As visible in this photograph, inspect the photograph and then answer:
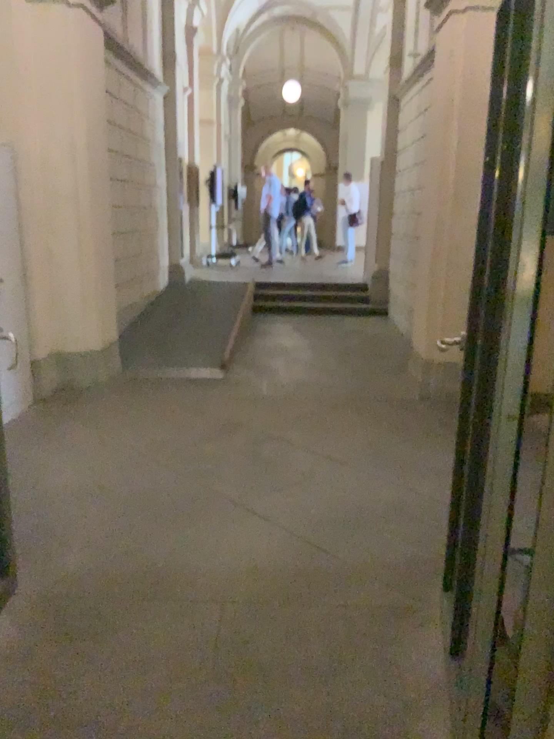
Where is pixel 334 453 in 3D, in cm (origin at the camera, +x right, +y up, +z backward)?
(37, -57, -389)

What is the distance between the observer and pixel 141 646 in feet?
7.02

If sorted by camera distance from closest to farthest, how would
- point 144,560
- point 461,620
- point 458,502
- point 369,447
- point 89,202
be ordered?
point 461,620 < point 458,502 < point 144,560 < point 369,447 < point 89,202

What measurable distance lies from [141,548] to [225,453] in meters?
1.18

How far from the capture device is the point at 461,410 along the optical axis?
2238mm

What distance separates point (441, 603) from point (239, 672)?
820mm

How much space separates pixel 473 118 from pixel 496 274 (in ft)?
11.9

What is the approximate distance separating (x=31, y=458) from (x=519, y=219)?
317 centimetres

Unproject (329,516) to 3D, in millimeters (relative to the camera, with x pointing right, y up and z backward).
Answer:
(263, -769, -3082)

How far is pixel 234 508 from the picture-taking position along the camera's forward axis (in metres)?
3.15

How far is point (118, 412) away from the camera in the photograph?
15.0 feet

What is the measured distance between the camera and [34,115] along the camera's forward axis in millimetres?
4438

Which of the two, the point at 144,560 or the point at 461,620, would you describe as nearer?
the point at 461,620

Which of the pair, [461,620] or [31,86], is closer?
[461,620]

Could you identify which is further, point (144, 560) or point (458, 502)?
point (144, 560)

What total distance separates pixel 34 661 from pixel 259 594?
2.73ft

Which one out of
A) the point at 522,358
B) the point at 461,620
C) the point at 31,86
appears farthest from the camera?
the point at 31,86

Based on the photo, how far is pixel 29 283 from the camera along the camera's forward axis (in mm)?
4551

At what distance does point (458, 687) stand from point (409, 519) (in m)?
1.42

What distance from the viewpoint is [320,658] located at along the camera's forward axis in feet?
6.90

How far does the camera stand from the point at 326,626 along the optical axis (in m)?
2.26

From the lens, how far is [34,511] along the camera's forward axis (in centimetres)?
306

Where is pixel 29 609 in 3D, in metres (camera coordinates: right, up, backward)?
(-0.92, -0.93, -2.33)
